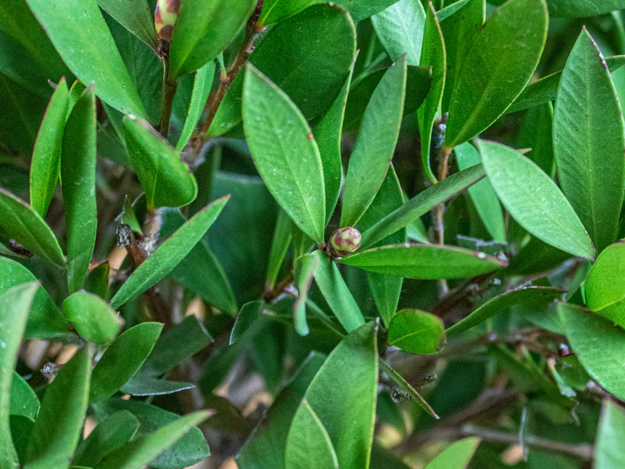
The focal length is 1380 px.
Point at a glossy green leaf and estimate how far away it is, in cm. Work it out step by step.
Position in the image: (589, 141)
Endpoints: (583, 29), (599, 250)
Apparent size = √((599 − 583)² + (250 − 29)²) = 222 px
Real size ≈ 5.7 cm
Depth = focal length × real size ÷ apparent size = 1380 × 5.7 ÷ 222 = 35.4 cm
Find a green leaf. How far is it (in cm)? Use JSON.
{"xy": [348, 416], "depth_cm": 33.9}
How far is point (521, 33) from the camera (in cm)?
34.3
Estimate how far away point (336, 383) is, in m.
0.34
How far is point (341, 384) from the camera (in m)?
0.34
